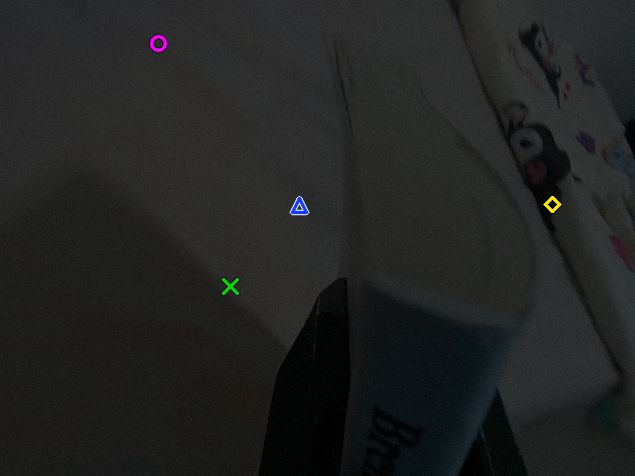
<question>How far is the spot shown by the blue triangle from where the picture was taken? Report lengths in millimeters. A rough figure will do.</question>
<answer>Approximately 323 millimeters.</answer>
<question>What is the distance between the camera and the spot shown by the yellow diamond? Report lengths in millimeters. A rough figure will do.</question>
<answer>Approximately 655 millimeters.</answer>
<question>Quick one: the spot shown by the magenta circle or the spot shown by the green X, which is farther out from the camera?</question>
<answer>The spot shown by the magenta circle.</answer>
